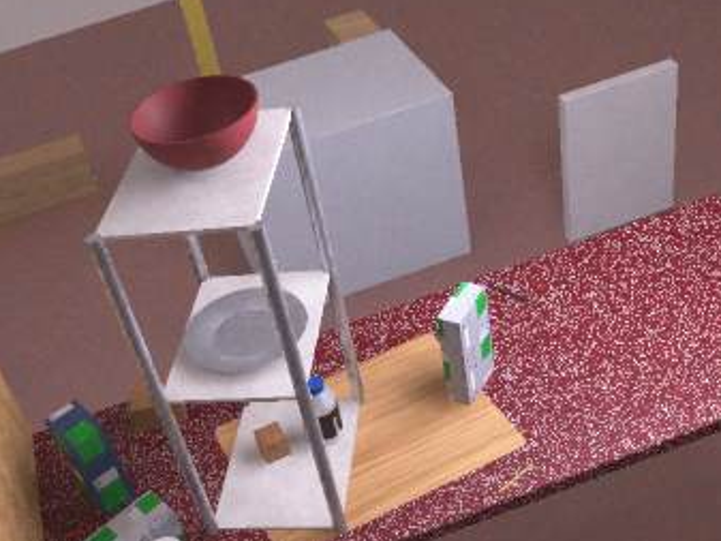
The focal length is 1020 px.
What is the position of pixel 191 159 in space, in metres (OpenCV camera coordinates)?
(-0.208, -0.136, 1.245)

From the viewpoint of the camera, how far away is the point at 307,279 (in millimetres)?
1557

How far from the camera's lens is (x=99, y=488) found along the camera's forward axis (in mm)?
1591

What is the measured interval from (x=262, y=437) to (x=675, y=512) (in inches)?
52.40

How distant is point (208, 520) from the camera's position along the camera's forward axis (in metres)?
1.540

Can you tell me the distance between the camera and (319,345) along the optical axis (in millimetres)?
1876

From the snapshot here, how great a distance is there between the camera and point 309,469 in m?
1.630

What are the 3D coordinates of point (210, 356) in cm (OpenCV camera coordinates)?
(-21.4, 12.2, 143.6)

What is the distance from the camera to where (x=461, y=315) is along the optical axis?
62.79 inches

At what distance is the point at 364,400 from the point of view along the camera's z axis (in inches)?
68.29

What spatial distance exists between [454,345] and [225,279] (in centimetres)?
37.7

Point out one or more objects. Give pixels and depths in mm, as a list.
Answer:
- bowl [195,118]: 1367 mm
- box [465,343]: 1617 mm

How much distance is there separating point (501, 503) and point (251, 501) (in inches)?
15.43

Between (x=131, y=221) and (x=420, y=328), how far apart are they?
761 millimetres

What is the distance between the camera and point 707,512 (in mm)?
2517
